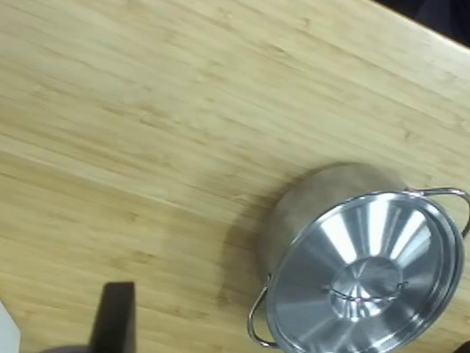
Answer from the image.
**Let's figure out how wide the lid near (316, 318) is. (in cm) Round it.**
I'd put it at 12 centimetres.

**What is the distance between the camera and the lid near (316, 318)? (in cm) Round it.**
I'd estimate 39 centimetres.

